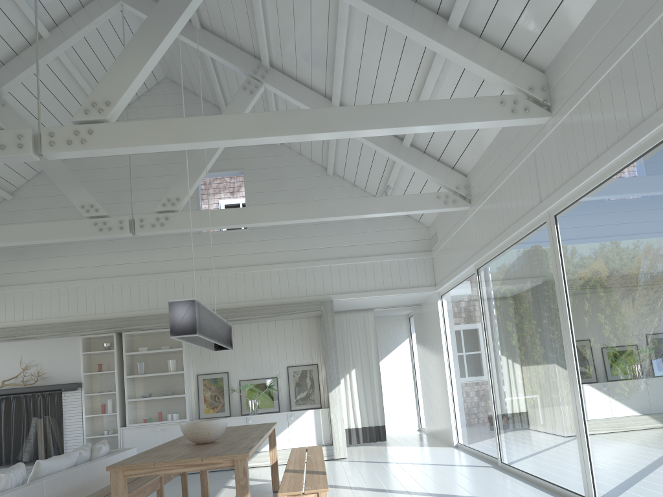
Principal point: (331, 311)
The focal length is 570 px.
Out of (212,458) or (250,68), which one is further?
(250,68)

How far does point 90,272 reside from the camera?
8867mm

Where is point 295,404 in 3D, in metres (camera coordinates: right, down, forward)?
(-0.57, 1.47, 9.01)

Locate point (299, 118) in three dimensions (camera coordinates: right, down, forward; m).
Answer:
(-0.25, -1.50, 4.44)

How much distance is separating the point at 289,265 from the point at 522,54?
5.10 m

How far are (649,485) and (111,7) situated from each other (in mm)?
7534

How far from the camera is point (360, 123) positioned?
446 centimetres

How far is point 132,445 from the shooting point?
863cm

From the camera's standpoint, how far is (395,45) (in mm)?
5310

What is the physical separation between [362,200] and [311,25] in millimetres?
1960

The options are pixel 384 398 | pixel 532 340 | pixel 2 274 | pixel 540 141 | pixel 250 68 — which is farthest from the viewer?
pixel 384 398

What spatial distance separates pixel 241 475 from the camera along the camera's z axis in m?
3.66

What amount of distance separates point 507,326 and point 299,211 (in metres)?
2.70

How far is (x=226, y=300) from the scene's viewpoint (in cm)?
889

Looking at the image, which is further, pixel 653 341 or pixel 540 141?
pixel 540 141

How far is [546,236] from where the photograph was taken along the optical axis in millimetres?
4896

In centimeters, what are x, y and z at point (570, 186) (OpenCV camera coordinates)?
(180, -94, 431)

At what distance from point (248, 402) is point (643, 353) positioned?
6.21 m

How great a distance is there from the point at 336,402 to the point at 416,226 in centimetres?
307

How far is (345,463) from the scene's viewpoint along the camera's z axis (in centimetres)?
814

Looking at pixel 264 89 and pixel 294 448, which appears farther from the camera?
pixel 264 89

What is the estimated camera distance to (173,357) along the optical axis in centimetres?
923

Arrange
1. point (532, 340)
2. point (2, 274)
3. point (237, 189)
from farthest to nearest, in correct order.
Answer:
point (237, 189), point (2, 274), point (532, 340)
